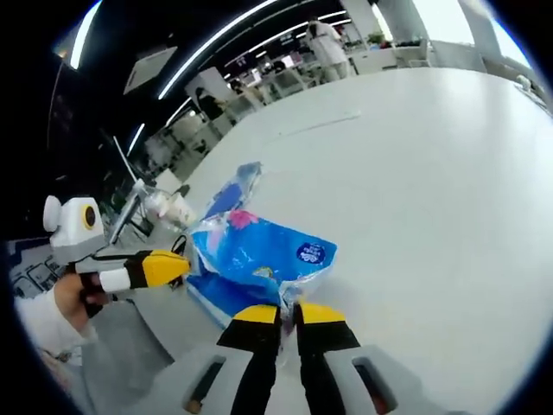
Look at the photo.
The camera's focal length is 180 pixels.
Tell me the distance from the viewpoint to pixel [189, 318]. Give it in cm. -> 22.6 centimetres
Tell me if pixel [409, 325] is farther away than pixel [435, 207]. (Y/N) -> N
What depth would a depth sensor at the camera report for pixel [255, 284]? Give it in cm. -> 11.9 centimetres
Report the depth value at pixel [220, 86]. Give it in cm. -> 363.2 centimetres
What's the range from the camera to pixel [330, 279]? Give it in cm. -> 17.7 centimetres
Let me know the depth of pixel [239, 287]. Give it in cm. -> 12.9 centimetres
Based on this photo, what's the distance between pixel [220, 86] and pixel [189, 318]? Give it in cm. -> 509.2 centimetres
